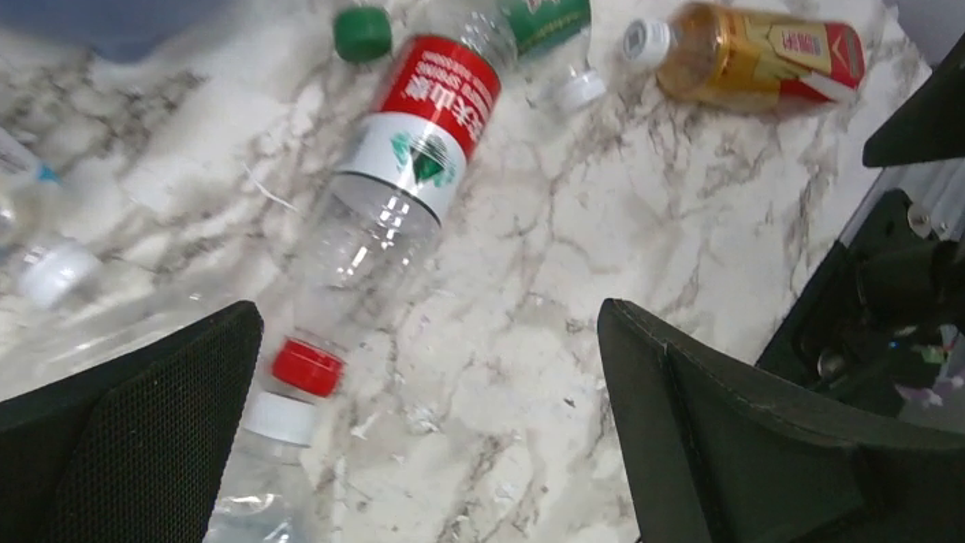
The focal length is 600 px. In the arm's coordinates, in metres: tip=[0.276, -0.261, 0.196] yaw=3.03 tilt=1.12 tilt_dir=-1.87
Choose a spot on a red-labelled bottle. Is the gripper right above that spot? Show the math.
Red-labelled bottle: at (425, 129)
Going straight down, the gripper lands at: (315, 341)
Gap right in the picture ≈ 0.040 m
Gap up in the picture ≈ 0.102 m
Picture right, in the arm's axes = (cos(yaw), sin(yaw)) = (cos(3.03), sin(3.03)) = (-0.994, 0.111)
Picture up, in the arm's axes = (-sin(yaw), cos(yaw)) = (-0.111, -0.994)
Move = gap right × picture right + gap up × picture up = 0.040 × (-0.994, 0.111) + 0.102 × (-0.111, -0.994) = (-0.051, -0.097) m
New position = tip + move = (0.276, -0.261) + (-0.051, -0.097) = (0.225, -0.358) m
Distance to move = √((-0.051)² + (-0.097)²) = 0.110 m
Lined up (within 0.02 m)? 0.110 ≥ 0.02, so no
